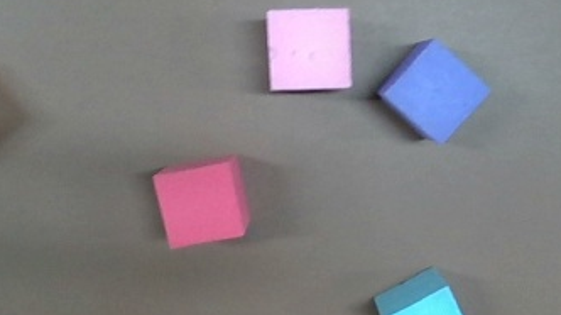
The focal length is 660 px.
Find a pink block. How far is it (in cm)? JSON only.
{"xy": [310, 43], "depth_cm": 49.5}
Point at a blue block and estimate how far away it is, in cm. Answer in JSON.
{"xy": [433, 88], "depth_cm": 50.6}
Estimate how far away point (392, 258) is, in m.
0.586
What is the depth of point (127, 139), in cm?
55.5
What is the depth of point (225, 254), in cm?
57.6
